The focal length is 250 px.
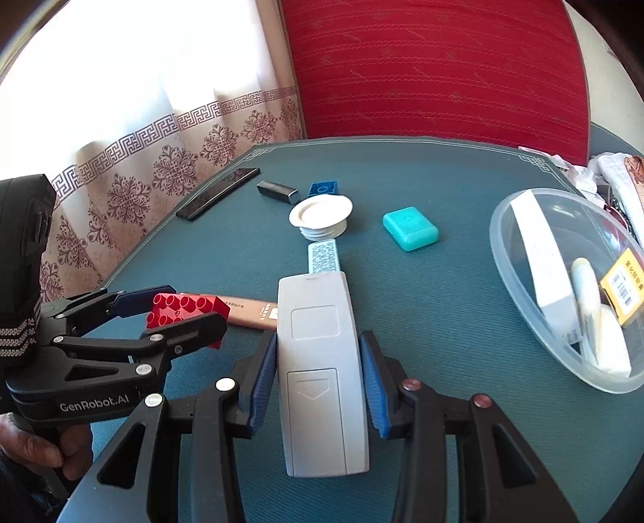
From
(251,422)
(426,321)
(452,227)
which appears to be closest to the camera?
(251,422)

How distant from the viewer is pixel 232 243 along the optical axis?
28.1 centimetres

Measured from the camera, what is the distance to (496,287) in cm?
16.2

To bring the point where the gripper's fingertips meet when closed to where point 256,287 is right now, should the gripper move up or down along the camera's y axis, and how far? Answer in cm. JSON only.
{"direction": "up", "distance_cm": 2.5}

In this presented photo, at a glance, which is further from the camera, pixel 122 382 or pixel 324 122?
pixel 324 122

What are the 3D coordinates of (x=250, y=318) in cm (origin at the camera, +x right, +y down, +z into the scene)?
(-5.0, 3.3, 18.2)

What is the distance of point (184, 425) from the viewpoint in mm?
63

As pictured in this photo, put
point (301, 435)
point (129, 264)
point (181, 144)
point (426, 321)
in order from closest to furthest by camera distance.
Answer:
point (301, 435) < point (426, 321) < point (129, 264) < point (181, 144)

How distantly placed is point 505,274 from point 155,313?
9.61 inches

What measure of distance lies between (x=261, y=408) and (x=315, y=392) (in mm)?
28

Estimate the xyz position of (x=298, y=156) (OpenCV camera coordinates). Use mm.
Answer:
(-39, -247, 474)

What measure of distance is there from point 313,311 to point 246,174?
385 mm

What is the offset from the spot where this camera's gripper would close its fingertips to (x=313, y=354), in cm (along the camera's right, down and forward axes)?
(-0.3, -0.1, -2.2)

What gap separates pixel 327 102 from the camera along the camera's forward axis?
3.441ft

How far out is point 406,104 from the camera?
929mm

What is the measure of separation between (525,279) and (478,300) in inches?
2.09

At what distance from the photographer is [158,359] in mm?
90

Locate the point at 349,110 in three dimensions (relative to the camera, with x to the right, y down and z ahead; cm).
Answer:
(16.2, -82.6, 104.3)

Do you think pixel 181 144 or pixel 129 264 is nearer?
pixel 129 264

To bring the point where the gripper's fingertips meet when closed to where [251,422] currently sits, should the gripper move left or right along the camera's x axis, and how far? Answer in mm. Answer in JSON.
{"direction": "left", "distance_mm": 22}

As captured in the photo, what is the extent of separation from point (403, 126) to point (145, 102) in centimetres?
109.5

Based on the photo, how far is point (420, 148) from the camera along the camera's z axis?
39.9 centimetres

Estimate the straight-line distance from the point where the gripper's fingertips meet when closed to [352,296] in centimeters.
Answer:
7.0

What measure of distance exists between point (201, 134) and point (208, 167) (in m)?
0.10

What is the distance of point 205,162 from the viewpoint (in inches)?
22.41

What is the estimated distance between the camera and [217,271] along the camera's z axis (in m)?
0.25

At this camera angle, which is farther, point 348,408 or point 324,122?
point 324,122
